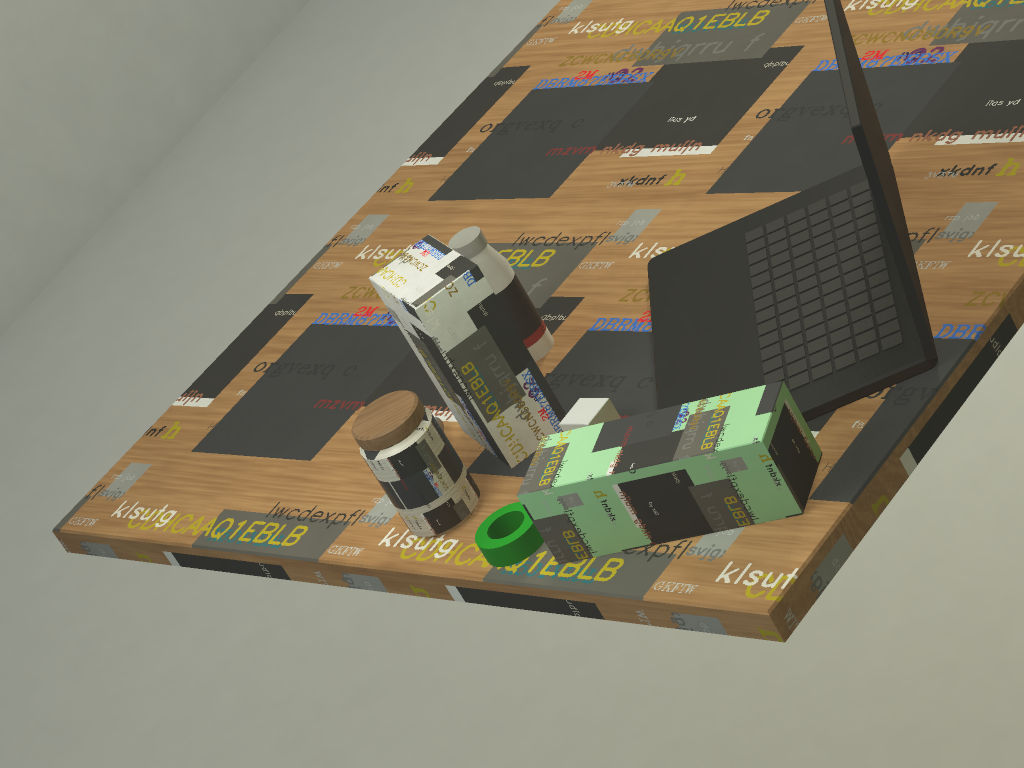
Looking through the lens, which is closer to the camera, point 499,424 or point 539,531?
point 539,531

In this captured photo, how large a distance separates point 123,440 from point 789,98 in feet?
6.895

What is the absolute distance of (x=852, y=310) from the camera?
2222 millimetres

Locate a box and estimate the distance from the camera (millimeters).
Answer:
(671,474), 2066 millimeters

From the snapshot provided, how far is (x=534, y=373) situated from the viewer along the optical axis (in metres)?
2.285

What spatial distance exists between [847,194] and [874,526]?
3.381 ft

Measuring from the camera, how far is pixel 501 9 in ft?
16.877

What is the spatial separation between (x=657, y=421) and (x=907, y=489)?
1.308 meters

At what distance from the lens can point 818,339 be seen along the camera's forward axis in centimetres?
221.0

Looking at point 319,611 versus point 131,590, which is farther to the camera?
point 131,590

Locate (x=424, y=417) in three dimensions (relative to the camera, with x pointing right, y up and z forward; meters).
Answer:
(-0.068, -0.026, 2.242)

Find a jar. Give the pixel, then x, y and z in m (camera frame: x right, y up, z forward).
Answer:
[415,464], at (-0.075, -0.062, 2.232)

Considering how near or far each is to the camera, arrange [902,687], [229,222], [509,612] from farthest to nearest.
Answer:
1. [229,222]
2. [509,612]
3. [902,687]

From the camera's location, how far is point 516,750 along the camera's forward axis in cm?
332.5

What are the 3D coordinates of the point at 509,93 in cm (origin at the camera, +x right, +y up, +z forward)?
(-0.3, 29.2, 289.7)

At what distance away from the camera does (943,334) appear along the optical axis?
7.072 ft

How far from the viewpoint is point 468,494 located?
2.265 m

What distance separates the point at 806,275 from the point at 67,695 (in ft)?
6.248

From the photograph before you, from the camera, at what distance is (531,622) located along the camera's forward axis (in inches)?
138.68
